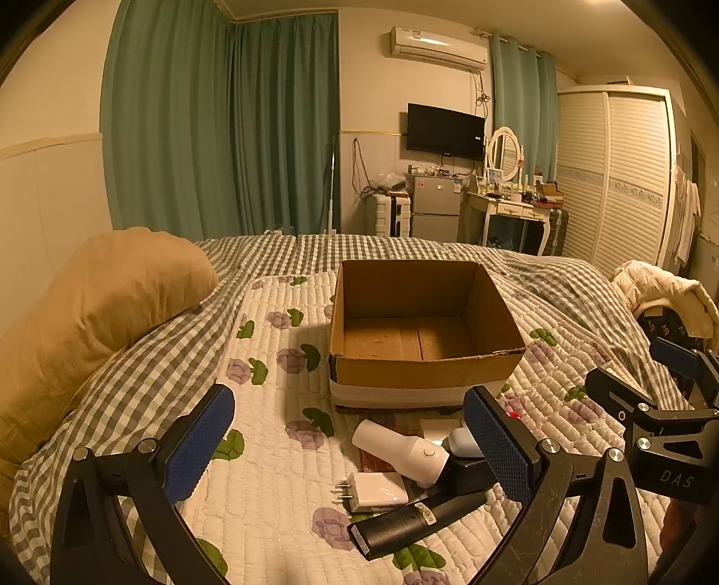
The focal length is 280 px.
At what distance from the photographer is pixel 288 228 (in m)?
2.339

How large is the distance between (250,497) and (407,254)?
617 millimetres

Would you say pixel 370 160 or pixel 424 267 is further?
pixel 370 160

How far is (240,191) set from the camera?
215.3 cm

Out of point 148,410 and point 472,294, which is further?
point 472,294

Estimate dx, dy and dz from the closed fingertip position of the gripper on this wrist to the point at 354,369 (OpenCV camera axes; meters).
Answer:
(0.006, 0.025, 0.138)

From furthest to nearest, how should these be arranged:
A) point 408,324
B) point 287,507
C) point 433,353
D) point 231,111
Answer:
point 231,111 > point 408,324 > point 433,353 > point 287,507

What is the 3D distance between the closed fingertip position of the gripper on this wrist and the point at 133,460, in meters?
0.100

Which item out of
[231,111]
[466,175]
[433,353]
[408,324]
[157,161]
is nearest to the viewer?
[433,353]

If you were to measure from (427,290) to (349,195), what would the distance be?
2080mm

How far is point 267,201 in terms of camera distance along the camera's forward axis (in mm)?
2281

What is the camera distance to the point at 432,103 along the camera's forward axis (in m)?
1.851

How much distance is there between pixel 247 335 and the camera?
1.302 ft

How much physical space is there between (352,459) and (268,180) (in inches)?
95.71

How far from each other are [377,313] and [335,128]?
220.8 cm

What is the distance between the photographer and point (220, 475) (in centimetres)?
18.3

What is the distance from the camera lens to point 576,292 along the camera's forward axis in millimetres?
369

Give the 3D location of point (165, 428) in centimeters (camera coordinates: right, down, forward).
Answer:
(-15.5, 10.2, 18.1)

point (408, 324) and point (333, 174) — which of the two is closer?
point (408, 324)

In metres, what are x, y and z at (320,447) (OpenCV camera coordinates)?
(-0.031, 0.149, 0.270)

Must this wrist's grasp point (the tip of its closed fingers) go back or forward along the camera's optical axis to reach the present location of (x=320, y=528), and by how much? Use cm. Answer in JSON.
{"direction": "forward", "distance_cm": 4.9}

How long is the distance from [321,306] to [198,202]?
59.00 inches

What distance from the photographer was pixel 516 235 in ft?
7.656

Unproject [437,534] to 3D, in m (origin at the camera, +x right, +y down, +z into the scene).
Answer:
(0.084, 0.214, 0.187)

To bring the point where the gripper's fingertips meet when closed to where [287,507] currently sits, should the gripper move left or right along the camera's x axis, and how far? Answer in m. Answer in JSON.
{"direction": "left", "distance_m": 0.052}

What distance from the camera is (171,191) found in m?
1.173

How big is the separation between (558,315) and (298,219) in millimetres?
2291
